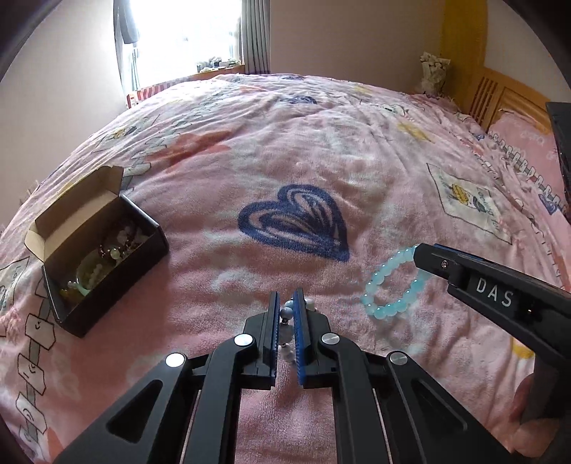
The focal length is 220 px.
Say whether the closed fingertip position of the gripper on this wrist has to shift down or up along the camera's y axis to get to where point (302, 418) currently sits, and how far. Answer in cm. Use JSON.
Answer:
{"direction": "down", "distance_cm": 9.2}

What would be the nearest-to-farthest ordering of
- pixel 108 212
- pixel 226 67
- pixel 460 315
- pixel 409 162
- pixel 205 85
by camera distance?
1. pixel 460 315
2. pixel 108 212
3. pixel 409 162
4. pixel 205 85
5. pixel 226 67

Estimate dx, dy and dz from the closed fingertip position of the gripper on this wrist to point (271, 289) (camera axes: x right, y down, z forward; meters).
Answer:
(-0.011, 0.005, 0.065)

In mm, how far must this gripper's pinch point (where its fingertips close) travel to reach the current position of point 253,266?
85

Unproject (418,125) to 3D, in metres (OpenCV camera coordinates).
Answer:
(0.450, -0.401, 0.551)

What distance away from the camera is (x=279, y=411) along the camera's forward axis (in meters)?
0.127

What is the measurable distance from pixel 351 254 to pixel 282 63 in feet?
6.255

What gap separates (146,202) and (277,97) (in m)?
0.581

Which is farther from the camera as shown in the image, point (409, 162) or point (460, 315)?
point (409, 162)

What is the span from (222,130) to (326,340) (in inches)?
17.86

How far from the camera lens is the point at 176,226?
0.234 m

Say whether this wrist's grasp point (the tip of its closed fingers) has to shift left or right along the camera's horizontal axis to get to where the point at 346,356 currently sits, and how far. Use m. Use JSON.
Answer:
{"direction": "right", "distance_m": 0.021}

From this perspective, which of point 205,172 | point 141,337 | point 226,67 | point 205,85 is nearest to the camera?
point 141,337

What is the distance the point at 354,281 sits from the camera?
20.6 cm

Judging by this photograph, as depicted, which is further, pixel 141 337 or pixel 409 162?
pixel 409 162

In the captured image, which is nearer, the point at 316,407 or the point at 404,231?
the point at 316,407

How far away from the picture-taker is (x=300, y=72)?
1.402m

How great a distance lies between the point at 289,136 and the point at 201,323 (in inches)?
14.25

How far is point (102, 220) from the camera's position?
206 millimetres

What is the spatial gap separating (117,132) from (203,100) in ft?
1.008

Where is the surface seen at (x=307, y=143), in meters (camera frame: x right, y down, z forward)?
(0.043, -0.187, 0.369)

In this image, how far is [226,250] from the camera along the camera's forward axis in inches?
8.53

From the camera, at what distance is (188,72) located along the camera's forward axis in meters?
1.459

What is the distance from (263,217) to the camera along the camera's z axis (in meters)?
0.244

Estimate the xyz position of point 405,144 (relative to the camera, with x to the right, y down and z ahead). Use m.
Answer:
(0.284, -0.235, 0.415)

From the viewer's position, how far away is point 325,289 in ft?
0.655

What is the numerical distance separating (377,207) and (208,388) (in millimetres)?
274
